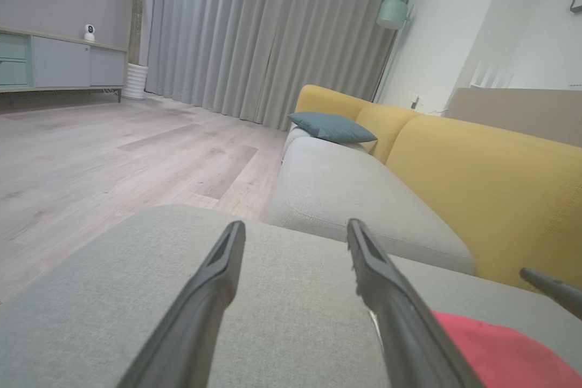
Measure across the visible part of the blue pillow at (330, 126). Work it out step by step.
Real size ≈ 64.9 cm
Opposite edges: (288, 115), (377, 140)
Apparent size = sqrt((377 - 288)^2 + (140 - 115)^2) = 92 px
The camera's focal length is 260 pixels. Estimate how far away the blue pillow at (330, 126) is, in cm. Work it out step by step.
Distance from the camera = focal length * real size / apparent size = 260 * 64.9 / 92 = 183.4 cm
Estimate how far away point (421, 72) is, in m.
2.243
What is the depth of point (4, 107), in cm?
161.8
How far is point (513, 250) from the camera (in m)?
0.647
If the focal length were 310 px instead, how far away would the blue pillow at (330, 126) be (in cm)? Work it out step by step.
Distance from the camera = focal length * real size / apparent size = 310 * 64.9 / 92 = 218.7 cm
